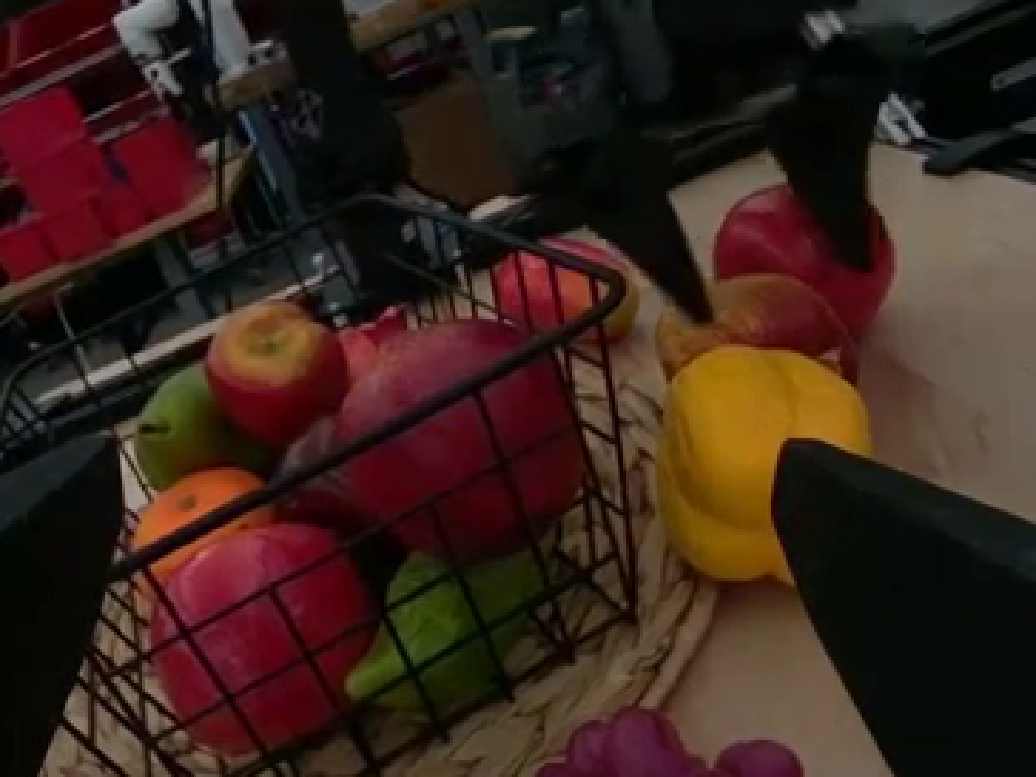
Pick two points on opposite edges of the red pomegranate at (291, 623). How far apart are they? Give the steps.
Physical size ≈ 7.5 cm
Edges: (162, 688), (363, 587)
Apparent size = √((363 − 162)² + (688 − 587)²) = 225 px
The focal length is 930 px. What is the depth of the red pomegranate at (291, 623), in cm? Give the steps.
Depth = focal length × physical size / apparent size = 930 × 7.5 / 225 = 31.0 cm
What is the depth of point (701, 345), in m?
0.372
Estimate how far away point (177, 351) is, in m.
0.862
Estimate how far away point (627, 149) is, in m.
0.355
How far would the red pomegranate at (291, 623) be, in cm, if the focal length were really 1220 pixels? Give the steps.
Depth = focal length × physical size / apparent size = 1220 × 7.5 / 225 = 40.7 cm
